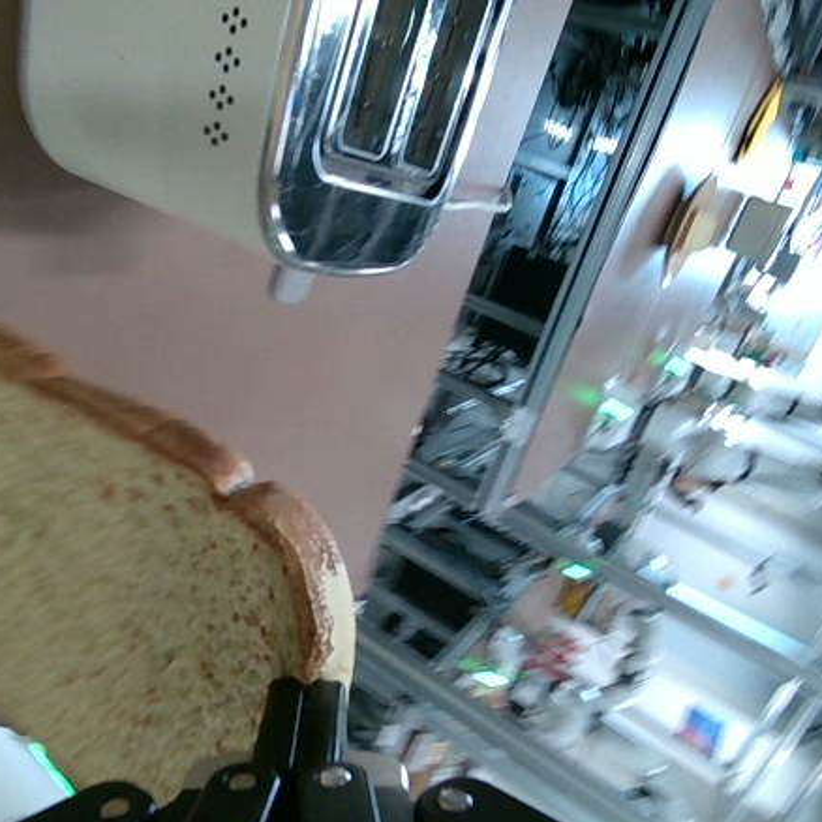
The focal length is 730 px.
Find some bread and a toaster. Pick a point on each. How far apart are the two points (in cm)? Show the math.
Bread: pixel (126, 590), depth ≈ 17.8 cm
Toaster: pixel (301, 130), depth ≈ 26.7 cm
Offset across the image ≈ 15.7 cm
Depth offset = 26.7 - 17.8 = 8.9 cm
Total distance = √(offset across the image² + depth offset²) = √(15.7² + 8.9²) = 18.0 cm
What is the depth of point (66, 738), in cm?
19.5
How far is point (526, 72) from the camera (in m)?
0.784
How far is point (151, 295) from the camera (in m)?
0.478
